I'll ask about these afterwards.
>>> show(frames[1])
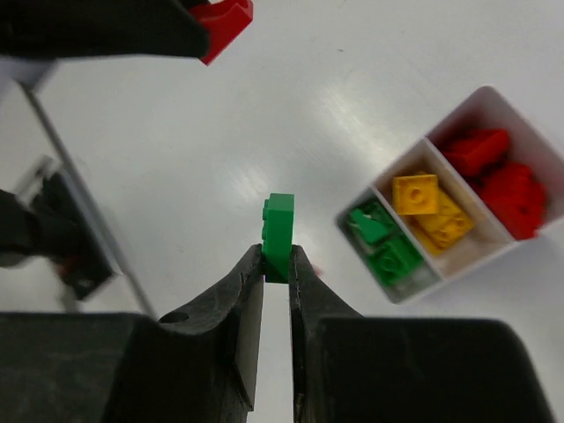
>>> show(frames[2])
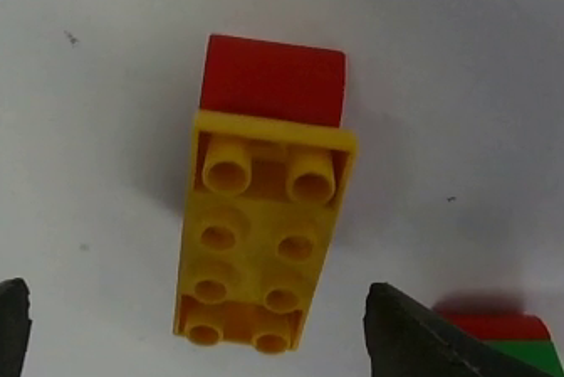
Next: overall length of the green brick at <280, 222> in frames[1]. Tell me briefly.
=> close to 35 millimeters
